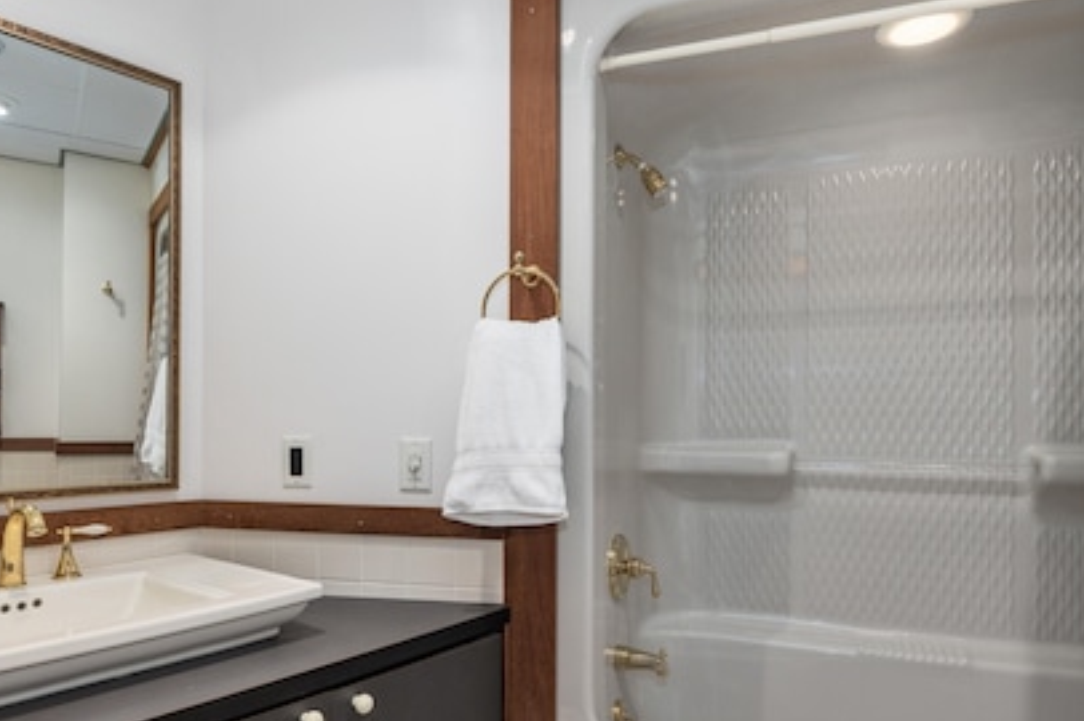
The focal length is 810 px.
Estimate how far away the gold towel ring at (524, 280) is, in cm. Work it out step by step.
Edge pixels: (480, 296), (561, 296)
True span ~ 16.0 cm
Span in pixels = 561 - 480 = 81 px
Depth = focal length * true span / span in pixels = 810 * 16.0 / 81 = 160.0 cm
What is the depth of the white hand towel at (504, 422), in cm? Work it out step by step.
Edge pixels: (502, 318), (502, 527)
True span ~ 39.5 cm
Span in pixels = 527 - 318 = 209 px
Depth = focal length * true span / span in pixels = 810 * 39.5 / 209 = 153.1 cm
